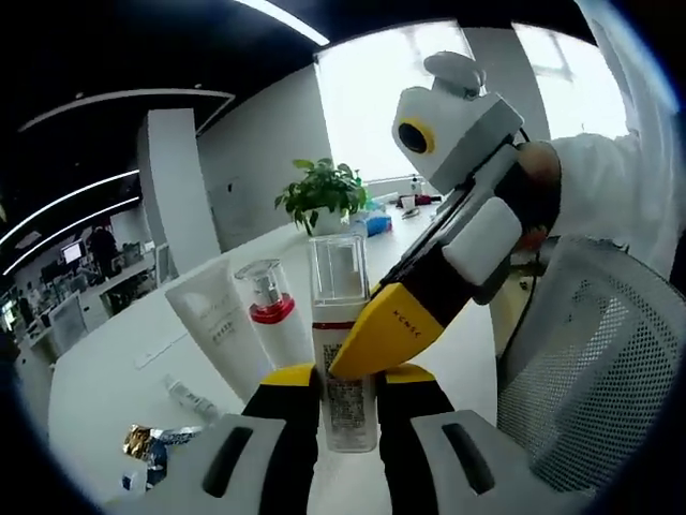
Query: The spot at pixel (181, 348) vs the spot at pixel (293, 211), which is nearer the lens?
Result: the spot at pixel (181, 348)
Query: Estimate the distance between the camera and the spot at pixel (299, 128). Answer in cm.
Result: roughly 236.4 cm
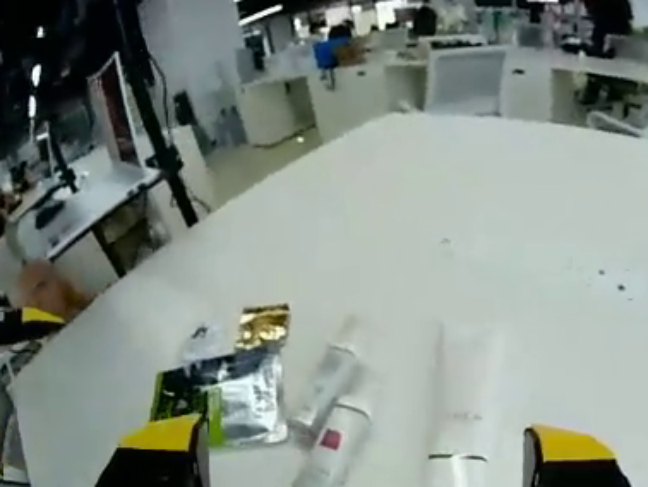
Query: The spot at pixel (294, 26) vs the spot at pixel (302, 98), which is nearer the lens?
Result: the spot at pixel (302, 98)
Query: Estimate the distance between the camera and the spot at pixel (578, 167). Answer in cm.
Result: roughly 53.2 cm
